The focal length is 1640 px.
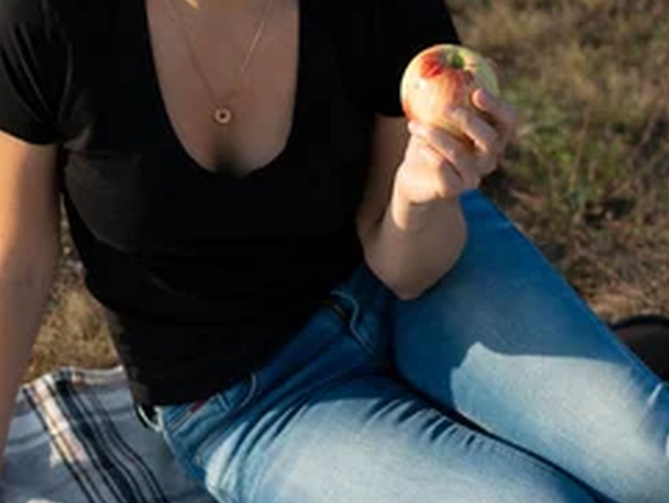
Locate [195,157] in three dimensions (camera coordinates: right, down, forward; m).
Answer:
(-0.28, -0.19, 3.37)

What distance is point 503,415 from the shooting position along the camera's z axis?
351 cm

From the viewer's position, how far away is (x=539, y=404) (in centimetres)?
347

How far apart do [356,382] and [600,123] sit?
235 cm

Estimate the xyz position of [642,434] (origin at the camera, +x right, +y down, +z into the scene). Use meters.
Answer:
(0.62, 0.37, 3.39)

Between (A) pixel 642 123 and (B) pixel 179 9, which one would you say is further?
(A) pixel 642 123

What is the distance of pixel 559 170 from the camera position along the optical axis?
17.6 feet

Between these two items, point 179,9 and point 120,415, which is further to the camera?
point 120,415

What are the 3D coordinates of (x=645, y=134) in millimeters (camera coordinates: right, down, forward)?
(997, -374, 5451)

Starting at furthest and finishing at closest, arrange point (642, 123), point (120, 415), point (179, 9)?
point (642, 123) → point (120, 415) → point (179, 9)

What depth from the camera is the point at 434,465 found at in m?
3.38

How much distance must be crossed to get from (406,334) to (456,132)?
2.26 ft

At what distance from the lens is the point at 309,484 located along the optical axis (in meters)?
3.44

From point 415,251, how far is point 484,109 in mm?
473

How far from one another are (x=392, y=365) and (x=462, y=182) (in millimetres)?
720

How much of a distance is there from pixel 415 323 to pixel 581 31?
282cm

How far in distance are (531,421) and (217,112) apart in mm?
915

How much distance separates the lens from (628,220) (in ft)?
17.3

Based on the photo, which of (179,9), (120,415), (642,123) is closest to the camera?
(179,9)

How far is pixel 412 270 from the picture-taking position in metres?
3.52

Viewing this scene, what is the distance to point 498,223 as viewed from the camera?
147 inches

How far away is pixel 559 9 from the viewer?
20.7 ft
